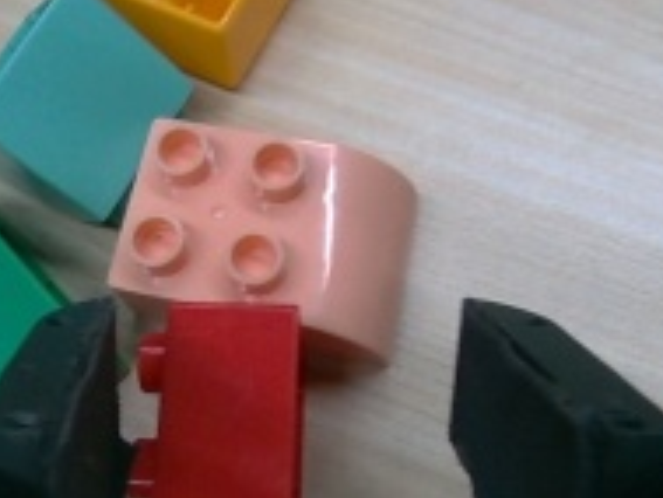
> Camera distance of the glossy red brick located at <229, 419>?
9.1 cm
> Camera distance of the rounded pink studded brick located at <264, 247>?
12.1 cm
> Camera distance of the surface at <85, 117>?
12.9 cm
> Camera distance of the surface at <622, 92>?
15.5 cm
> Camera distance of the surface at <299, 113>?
15.4 cm
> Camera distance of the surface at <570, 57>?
15.8 cm
